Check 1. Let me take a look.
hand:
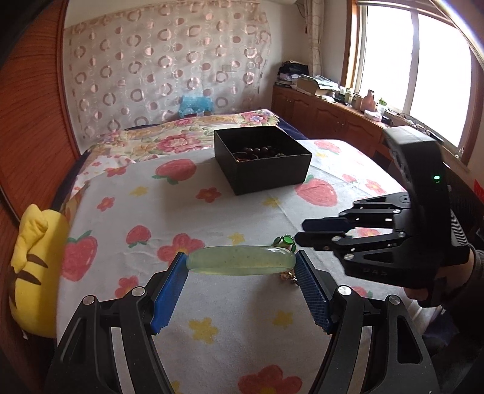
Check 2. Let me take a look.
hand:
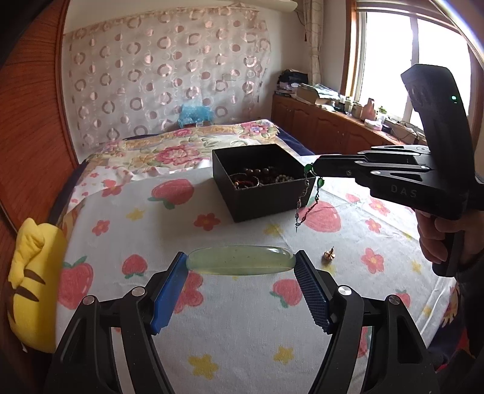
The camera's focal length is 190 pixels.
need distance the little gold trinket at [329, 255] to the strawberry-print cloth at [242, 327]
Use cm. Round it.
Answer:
14
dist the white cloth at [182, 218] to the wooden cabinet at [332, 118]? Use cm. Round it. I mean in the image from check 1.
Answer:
165
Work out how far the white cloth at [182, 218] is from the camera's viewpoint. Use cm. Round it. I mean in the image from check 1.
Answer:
24
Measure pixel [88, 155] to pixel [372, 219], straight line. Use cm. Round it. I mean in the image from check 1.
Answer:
131
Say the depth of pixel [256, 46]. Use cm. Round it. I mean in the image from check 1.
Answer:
154
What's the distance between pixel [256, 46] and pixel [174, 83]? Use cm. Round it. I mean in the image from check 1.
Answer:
101
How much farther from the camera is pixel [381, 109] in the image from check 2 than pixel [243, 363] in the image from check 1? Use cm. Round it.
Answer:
100
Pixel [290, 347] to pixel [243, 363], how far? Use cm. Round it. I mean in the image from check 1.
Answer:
4
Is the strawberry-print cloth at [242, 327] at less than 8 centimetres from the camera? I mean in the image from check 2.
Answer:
nope
